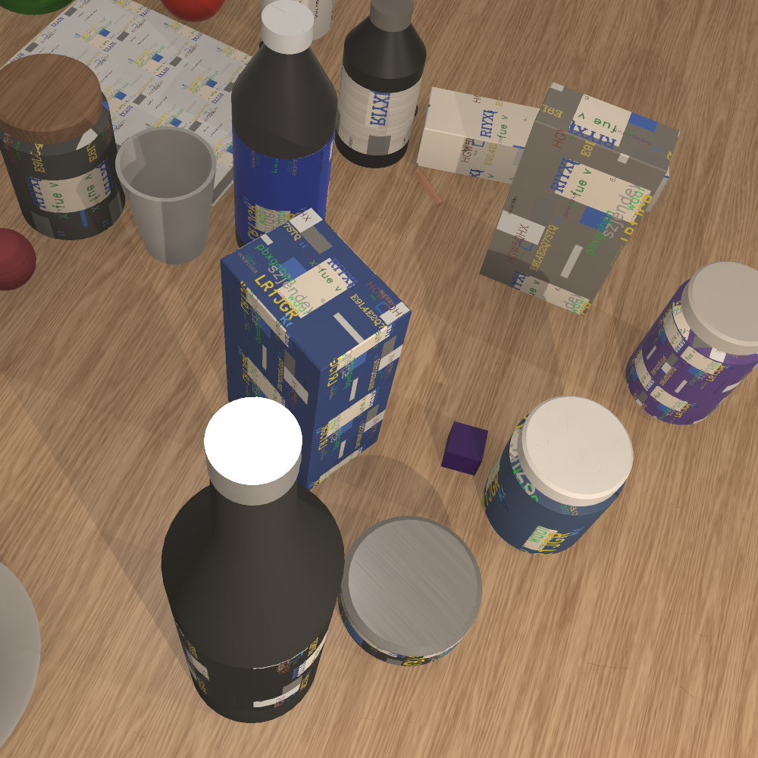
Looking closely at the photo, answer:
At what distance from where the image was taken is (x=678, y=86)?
2.722 feet

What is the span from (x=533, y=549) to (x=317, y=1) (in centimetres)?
48.2

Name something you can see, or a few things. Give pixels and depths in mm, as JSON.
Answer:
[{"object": "cup", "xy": [169, 175], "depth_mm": 658}, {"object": "jar", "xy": [557, 474], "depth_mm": 516}]

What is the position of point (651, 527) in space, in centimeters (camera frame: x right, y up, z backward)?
(18.3, -10.0, -61.5)

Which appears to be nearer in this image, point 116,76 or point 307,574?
point 307,574

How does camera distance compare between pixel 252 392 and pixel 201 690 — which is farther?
pixel 252 392

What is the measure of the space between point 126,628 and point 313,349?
0.216m

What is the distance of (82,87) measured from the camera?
1.945ft

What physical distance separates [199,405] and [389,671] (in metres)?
0.215

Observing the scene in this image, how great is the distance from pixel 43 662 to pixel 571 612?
320 millimetres

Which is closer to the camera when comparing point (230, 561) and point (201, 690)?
point (230, 561)

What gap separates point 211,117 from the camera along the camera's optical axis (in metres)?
0.720

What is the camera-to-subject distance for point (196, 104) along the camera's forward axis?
725 mm

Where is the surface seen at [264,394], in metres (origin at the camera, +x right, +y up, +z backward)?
(-0.069, -0.009, -0.551)

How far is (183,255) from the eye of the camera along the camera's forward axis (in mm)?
662

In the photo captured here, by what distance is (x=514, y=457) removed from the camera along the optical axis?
0.538 metres

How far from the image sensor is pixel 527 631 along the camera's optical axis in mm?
570

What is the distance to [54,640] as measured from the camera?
53.5 centimetres
